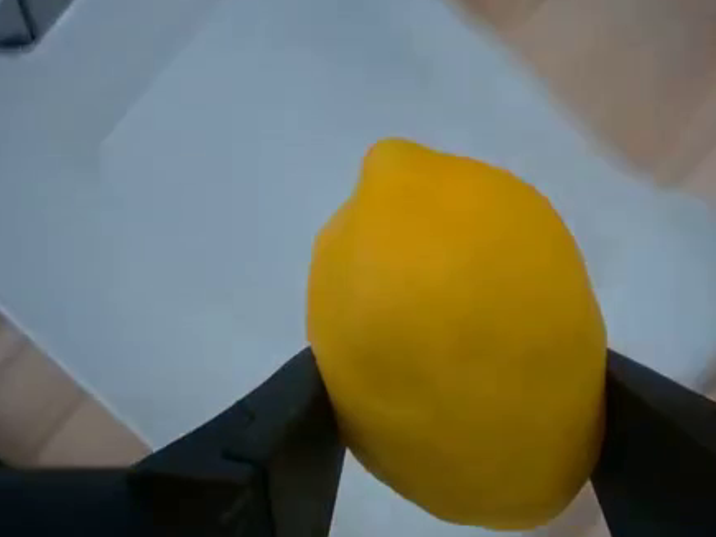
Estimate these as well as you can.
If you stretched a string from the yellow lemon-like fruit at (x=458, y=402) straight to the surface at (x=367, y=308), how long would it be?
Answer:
I get 0.019 m.
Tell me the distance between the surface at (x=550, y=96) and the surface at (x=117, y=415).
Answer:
Estimated: 0.211 m.
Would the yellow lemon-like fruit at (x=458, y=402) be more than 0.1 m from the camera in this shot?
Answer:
nope
